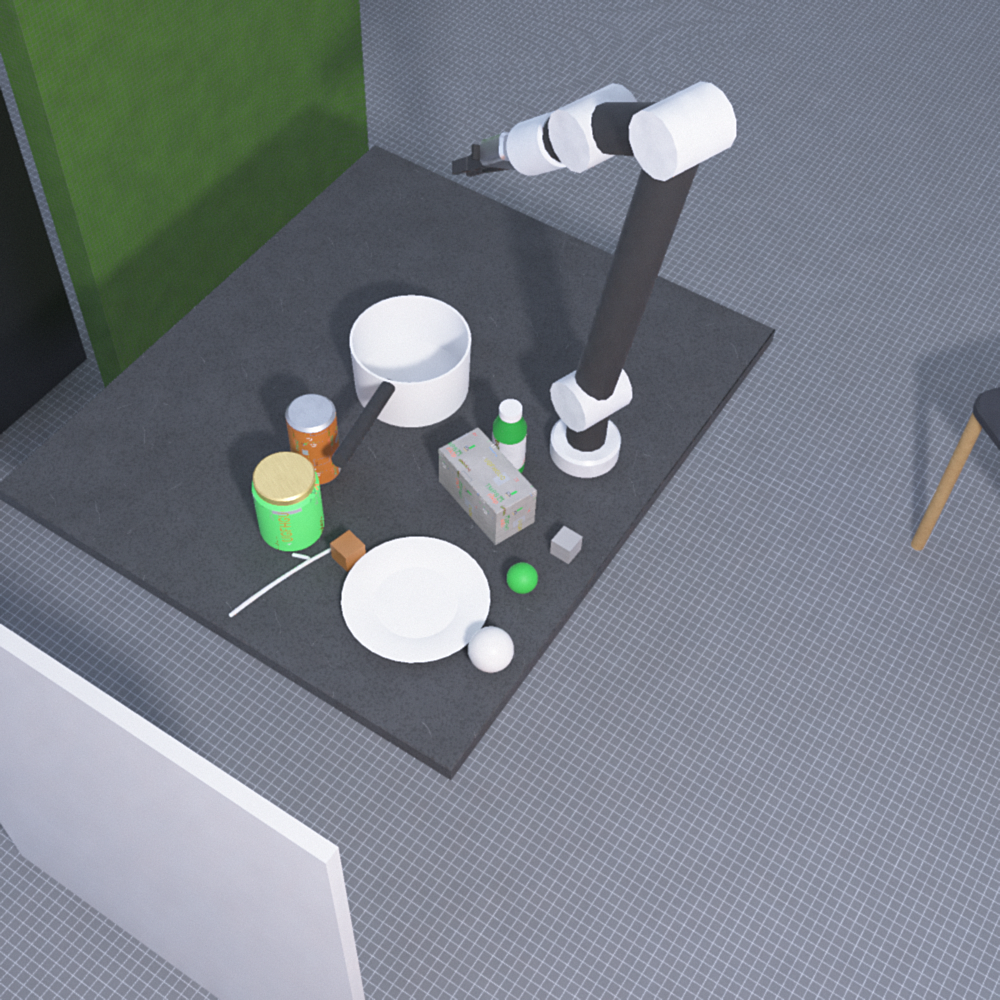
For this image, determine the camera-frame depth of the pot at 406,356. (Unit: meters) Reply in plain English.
The depth is 2.03 meters.
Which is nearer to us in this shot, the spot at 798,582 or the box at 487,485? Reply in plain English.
That's the box at 487,485.
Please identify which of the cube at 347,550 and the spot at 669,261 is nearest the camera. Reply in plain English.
The cube at 347,550 sits closer.
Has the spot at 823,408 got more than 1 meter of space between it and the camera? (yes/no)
Yes.
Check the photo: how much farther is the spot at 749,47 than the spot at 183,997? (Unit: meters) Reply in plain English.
Looks like 1.61 meters.
